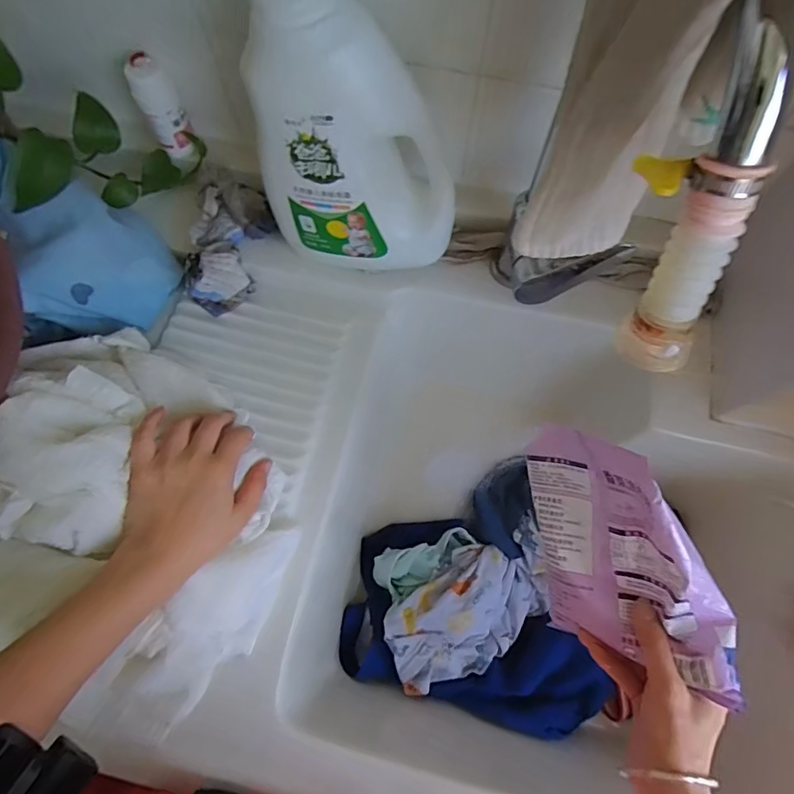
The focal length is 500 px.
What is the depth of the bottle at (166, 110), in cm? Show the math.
Opposite edges: (131, 53), (195, 164)
Actual size ≈ 13.7 cm
Apparent size = √((195 − 131)² + (164 − 53)²) = 128 px
Depth = focal length × actual size / apparent size = 500 × 13.7 / 128 = 53.5 cm
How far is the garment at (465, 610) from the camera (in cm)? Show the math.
Opposite edges: (399, 681), (524, 571)
Actual size ≈ 18.4 cm
Apparent size = √((524 − 399)² + (681 − 571)²) = 167 px
Depth = focal length × actual size / apparent size = 500 × 18.4 / 167 = 55.1 cm
